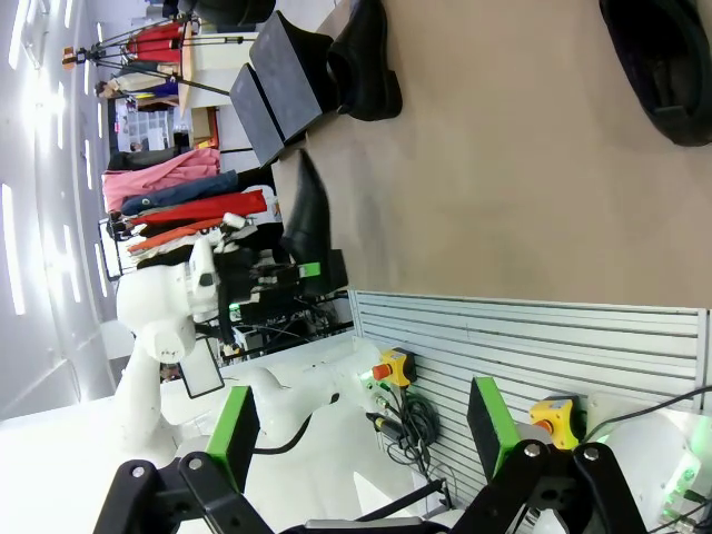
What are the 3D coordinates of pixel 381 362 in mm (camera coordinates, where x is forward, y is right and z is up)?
(1033, 64, -228)

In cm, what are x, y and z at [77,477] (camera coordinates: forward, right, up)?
(99.8, -93.5, -68.2)

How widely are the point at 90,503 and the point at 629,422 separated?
1.49 meters

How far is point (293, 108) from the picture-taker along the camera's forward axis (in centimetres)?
80.1

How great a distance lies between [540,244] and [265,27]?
695 millimetres

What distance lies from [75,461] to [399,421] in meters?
1.09

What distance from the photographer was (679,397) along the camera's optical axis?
15.79 inches

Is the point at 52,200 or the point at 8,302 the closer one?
the point at 8,302

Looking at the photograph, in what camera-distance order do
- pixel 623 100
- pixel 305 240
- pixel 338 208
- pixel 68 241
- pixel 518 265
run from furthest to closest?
pixel 68 241 → pixel 338 208 → pixel 305 240 → pixel 518 265 → pixel 623 100

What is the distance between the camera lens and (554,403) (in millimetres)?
590

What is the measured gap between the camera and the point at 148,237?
194.1 centimetres

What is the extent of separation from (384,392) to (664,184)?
2.961ft

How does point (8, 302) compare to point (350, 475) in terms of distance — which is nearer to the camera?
point (350, 475)

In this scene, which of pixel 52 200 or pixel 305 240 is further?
pixel 52 200

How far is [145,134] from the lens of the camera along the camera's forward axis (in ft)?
16.35

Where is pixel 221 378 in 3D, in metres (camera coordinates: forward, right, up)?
(1.271, -0.448, -0.349)

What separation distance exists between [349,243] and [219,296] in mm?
347

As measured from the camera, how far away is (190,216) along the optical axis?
78.93 inches

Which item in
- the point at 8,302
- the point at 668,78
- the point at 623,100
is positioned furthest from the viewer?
the point at 8,302

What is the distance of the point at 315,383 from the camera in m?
1.05

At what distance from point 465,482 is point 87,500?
120.2 cm

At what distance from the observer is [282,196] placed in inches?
47.06

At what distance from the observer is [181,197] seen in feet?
6.46
